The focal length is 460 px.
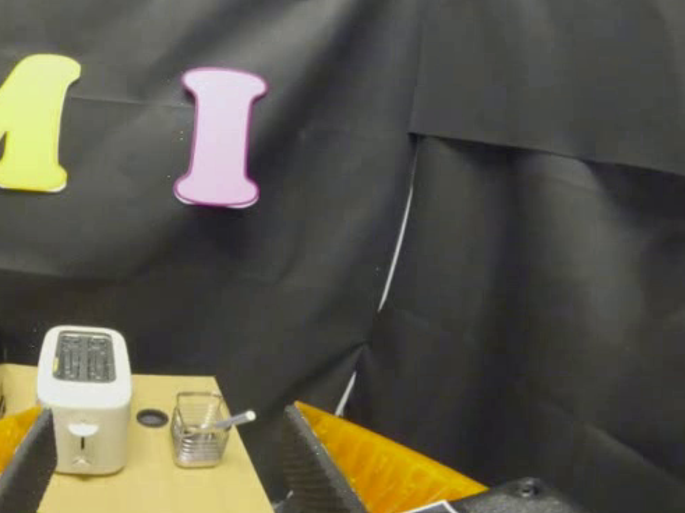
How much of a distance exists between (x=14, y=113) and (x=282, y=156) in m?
0.55

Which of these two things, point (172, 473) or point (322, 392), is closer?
point (172, 473)

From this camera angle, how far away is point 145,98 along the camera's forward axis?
2.449 feet

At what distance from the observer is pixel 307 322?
100.9cm

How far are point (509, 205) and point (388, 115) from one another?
0.37m

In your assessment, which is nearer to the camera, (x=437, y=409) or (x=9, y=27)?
(x=9, y=27)

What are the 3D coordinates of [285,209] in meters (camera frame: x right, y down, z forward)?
(-0.117, -0.109, 0.923)

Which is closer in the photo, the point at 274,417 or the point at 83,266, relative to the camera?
the point at 83,266

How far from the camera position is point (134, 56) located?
71.6 cm

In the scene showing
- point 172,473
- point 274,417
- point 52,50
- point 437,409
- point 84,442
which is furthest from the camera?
point 274,417

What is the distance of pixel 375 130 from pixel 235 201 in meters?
0.38

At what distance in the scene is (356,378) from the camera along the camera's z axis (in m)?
1.10

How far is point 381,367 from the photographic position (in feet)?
3.39

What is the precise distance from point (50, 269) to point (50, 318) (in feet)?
0.39

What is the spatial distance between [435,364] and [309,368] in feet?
1.04

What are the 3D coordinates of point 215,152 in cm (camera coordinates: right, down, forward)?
(-23.7, -22.9, 82.1)

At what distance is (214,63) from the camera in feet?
2.60

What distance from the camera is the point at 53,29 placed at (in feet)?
2.04

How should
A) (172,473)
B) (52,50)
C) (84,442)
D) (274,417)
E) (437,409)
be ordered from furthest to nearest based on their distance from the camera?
(274,417), (437,409), (52,50), (172,473), (84,442)

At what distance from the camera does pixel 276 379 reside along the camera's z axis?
1014 millimetres

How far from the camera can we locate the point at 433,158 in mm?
982

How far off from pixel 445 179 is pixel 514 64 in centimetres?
31.9

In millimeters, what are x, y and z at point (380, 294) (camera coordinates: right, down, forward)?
(95, 103, 1088)
